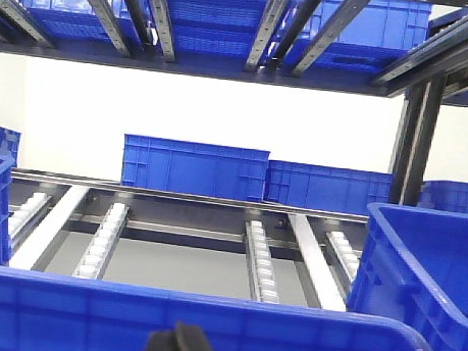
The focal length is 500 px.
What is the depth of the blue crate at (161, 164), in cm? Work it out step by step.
True span ≈ 36.2 cm
Opposite edges: (123, 159), (263, 177)
Apparent span = sqrt((263 - 123)^2 + (177 - 159)^2) = 141 px
Depth = focal length * true span / apparent span = 500 * 36.2 / 141 = 128.4 cm
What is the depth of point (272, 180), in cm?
153.1
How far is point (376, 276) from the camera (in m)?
0.635
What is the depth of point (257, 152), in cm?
127.2
